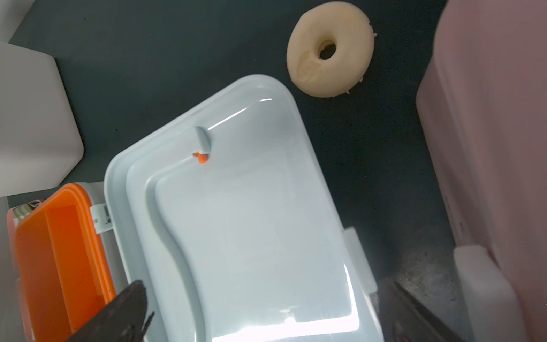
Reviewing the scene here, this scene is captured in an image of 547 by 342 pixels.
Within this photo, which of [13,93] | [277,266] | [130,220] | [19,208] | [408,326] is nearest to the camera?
[408,326]

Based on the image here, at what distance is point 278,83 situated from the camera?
15.3cm

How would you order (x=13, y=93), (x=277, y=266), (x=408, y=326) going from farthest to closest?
(x=13, y=93) > (x=277, y=266) > (x=408, y=326)

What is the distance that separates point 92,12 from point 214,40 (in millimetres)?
274

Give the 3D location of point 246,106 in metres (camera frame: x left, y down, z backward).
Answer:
(0.019, -0.041, -0.157)

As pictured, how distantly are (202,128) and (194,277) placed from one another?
0.107 meters

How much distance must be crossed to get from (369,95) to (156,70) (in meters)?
0.275

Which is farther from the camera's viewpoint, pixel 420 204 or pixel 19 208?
pixel 19 208

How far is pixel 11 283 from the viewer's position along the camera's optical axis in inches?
21.74

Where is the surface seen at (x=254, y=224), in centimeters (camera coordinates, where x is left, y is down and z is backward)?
(1.3, 3.2, -15.1)

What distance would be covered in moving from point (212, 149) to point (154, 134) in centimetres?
4.6

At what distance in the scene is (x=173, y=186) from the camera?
7.15 inches

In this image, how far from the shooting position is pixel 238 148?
146 mm

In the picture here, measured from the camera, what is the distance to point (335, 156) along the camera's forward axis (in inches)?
8.70

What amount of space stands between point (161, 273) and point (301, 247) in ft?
0.385

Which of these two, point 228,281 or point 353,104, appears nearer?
point 228,281

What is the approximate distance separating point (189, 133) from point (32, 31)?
596mm

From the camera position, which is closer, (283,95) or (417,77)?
(283,95)

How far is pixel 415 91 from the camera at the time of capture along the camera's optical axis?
0.191 metres

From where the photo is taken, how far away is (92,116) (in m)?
0.384

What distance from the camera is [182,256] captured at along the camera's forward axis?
7.18 inches

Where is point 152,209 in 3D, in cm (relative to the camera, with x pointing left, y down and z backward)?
(10.1, 2.9, -18.9)

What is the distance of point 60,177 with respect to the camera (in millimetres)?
427
